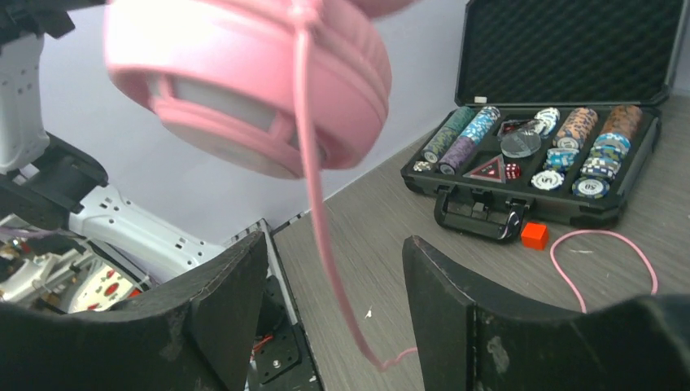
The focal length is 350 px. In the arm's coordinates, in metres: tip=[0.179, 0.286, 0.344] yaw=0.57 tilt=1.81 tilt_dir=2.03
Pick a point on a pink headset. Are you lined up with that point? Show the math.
Pink headset: pixel (259, 76)
Where the gripper would land if it went straight down: (333, 242)
Offset right in the image ≈ 0.013 m (measured in the arm's xy plane; from this camera angle, the point appears left of the landing spot)
Offset up in the image ≈ -0.018 m (measured in the arm's xy plane; from this camera angle, the point appears above the landing spot)
Image right, in the arm's axes = (cos(yaw), sin(yaw)) = (cos(0.57), sin(0.57)) = (0.842, 0.540)
Image up, in the arm's axes = (-sin(yaw), cos(yaw)) = (-0.540, 0.842)
Move = offset right × image right + offset up × image up = 0.013 × (0.842, 0.540) + (-0.018) × (-0.540, 0.842) = (0.021, -0.008) m
Goal = tip + move = (0.179, 0.286) + (0.021, -0.008) = (0.200, 0.278) m
Length of the move = √(0.021² + (-0.008)²) = 0.022 m
Lined up (within 0.02 m)? 0.022 ≥ 0.02, so no
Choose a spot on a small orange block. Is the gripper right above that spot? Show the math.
Small orange block: pixel (535, 232)
Where the gripper would land if it went straight down: (333, 242)
Offset right in the image ≈ 0.158 m
Offset up in the image ≈ 0.241 m
Image right, in the arm's axes = (cos(yaw), sin(yaw)) = (cos(0.57), sin(0.57)) = (0.842, 0.540)
Image up, in the arm's axes = (-sin(yaw), cos(yaw)) = (-0.540, 0.842)
Move = offset right × image right + offset up × image up = 0.158 × (0.842, 0.540) + 0.241 × (-0.540, 0.842) = (0.003, 0.288) m
Goal = tip + move = (0.179, 0.286) + (0.003, 0.288) = (0.182, 0.574) m
Length of the move = √(0.003² + 0.288²) = 0.288 m
Lined up (within 0.02 m)? 0.288 ≥ 0.02, so no
